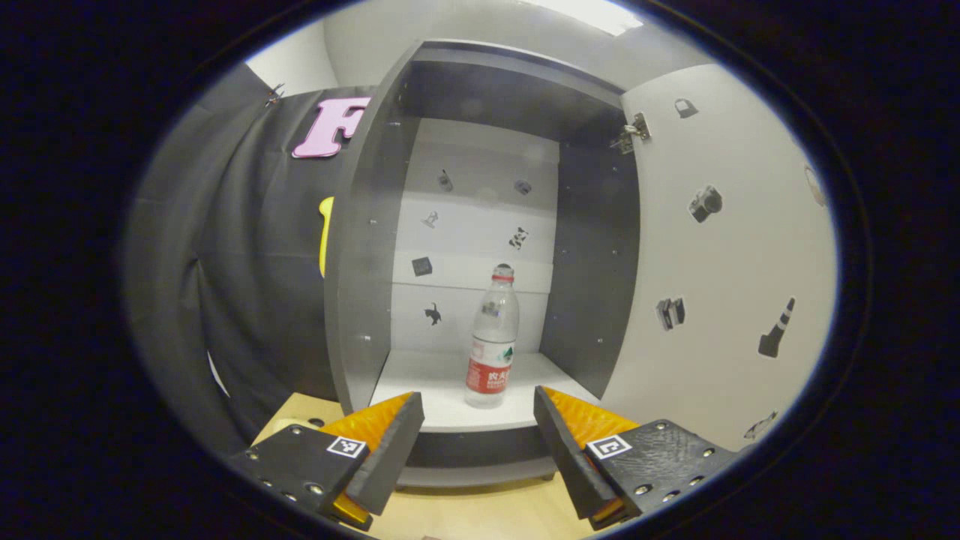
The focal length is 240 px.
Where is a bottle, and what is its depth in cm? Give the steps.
Location: (493, 341)
Edges: (471, 332), (515, 339)
Span in pixels = sqrt((515 - 471)^2 + (339 - 332)^2) = 45 px
True span ≈ 5.9 cm
Depth = focal length * true span / span in pixels = 240 * 5.9 / 45 = 31.5 cm
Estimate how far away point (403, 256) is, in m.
0.479
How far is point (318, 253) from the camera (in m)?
0.548
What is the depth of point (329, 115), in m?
0.578
